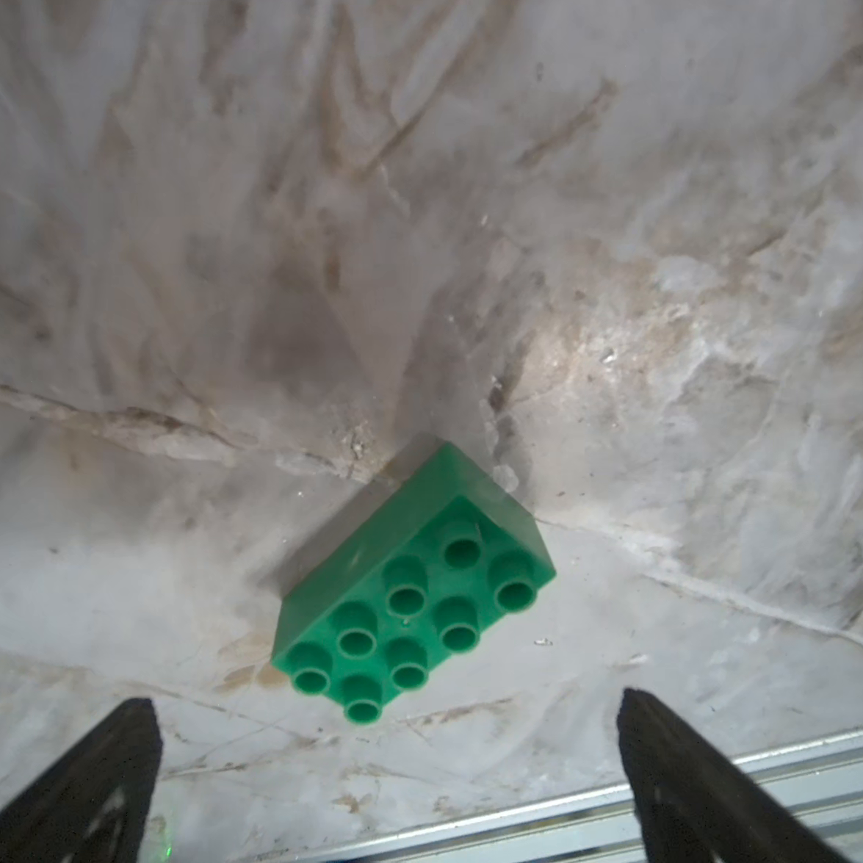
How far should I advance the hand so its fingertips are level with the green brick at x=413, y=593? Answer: 2.1 cm
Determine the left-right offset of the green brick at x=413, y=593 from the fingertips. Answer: Right by 0.5 cm
